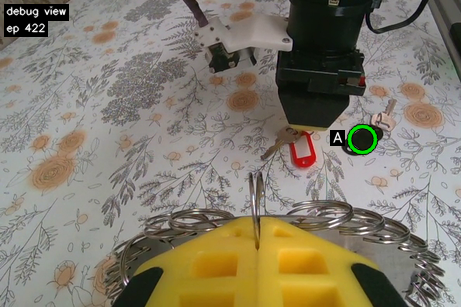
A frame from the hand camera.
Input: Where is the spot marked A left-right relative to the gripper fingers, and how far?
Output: It comes to 11.1 cm to the right.
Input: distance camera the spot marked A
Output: Around 30.8 cm.
